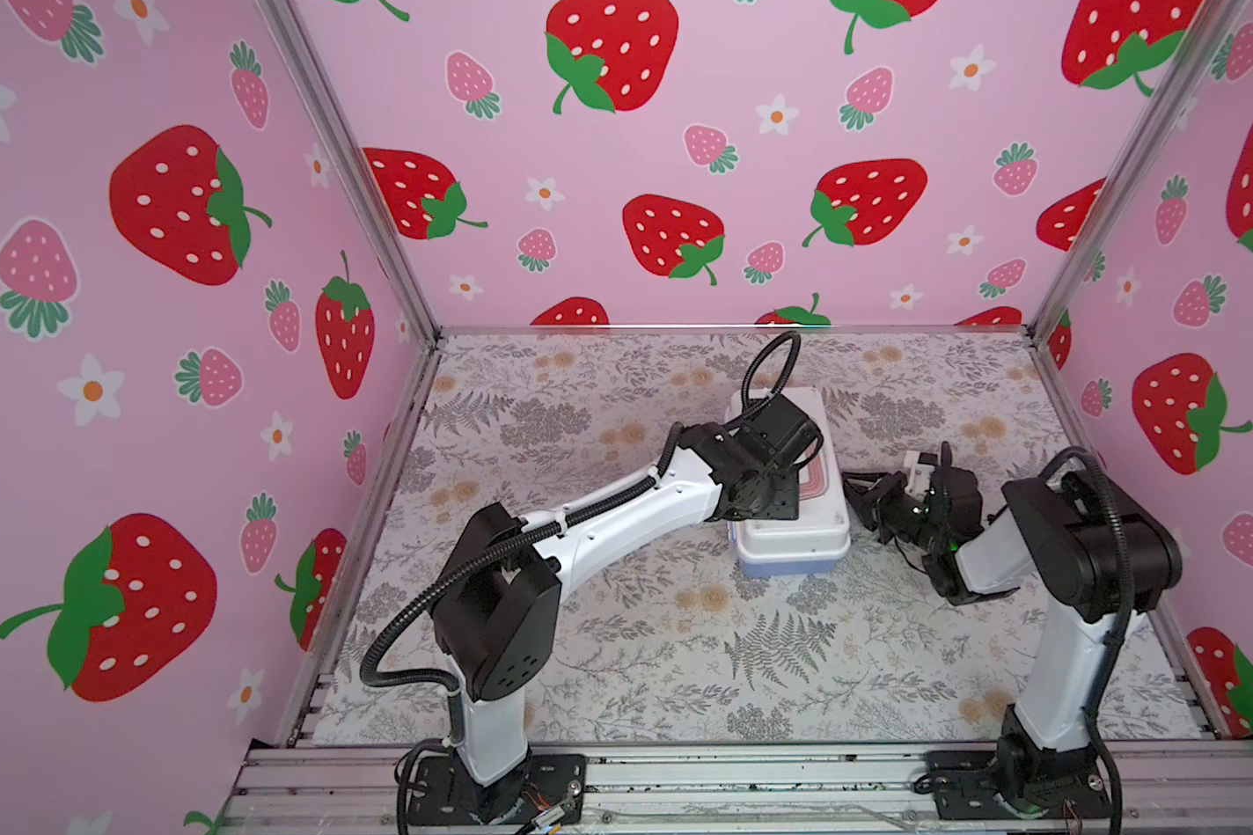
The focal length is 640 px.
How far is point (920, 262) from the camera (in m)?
1.169
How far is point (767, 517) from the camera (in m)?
0.764
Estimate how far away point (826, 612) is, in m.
0.896
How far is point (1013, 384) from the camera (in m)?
1.166
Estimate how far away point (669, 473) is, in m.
0.571
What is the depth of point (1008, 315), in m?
1.262
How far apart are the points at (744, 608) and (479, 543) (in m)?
0.508
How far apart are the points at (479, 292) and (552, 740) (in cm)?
78.0
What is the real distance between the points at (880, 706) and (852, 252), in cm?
72.9
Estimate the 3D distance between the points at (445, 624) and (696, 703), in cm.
43.0
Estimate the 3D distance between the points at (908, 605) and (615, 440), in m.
0.520
